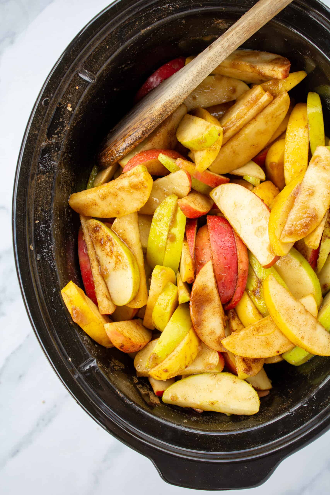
- object width the cinnamon-coated apple slice at <208, 308>: 0.023 m.
- gripper opening for the apple wedge with red skin at <223, 255>: 0.018 m.
- the apple slice at <213, 393> width: 0.027 m.
- the cinnamon-coated apple slice at <208, 308> z-depth: 0.326 m.
- the apple slice at <213, 393> length: 0.069 m.
- point-to-point distance the cinnamon-coated apple slice at <208, 308>–the apple slice at <213, 393>: 0.063 m.
- est. length of the apple wedge with red skin at <223, 255>: 0.062 m.
- depth reading for the apple wedge with red skin at <223, 255>: 0.329 m.
